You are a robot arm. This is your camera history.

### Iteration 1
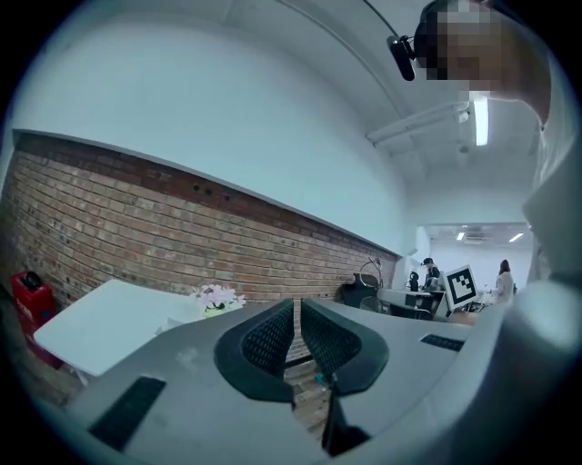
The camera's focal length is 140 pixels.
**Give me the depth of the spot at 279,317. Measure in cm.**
Measured from the camera, the spot at 279,317 is 8.4 centimeters away.

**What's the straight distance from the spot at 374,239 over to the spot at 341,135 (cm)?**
The segment joining the spot at 374,239 and the spot at 341,135 has a length of 117.9 centimeters.


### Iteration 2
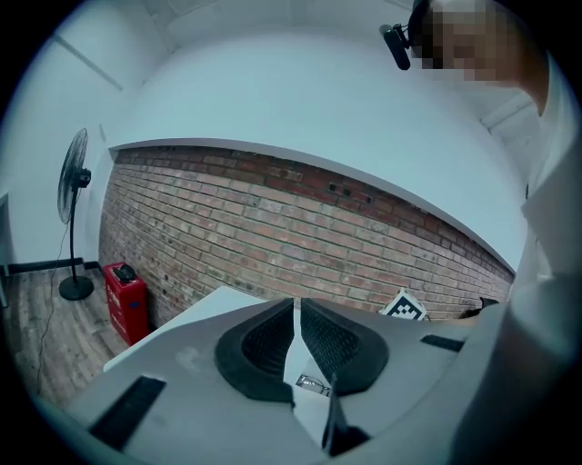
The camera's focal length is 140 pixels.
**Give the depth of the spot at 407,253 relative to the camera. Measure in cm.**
The range from the camera to the spot at 407,253 is 60.7 centimeters.

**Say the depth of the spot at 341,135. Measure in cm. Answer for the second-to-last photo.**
The scene depth at the spot at 341,135 is 116.0 centimeters.

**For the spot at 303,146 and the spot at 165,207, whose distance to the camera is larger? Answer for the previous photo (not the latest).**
Of the spot at 303,146 and the spot at 165,207, the one with the larger depth is the spot at 303,146.

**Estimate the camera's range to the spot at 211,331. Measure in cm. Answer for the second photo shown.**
The spot at 211,331 is at a depth of 5.3 centimeters.

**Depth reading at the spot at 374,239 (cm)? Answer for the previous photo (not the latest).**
The camera is separated from the spot at 374,239 by 145.1 centimeters.

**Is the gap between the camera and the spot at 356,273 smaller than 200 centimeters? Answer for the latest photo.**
yes

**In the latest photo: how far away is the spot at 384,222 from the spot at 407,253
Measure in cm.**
Measured point to point, the spot at 407,253 and the spot at 384,222 are 22.7 centimeters apart.

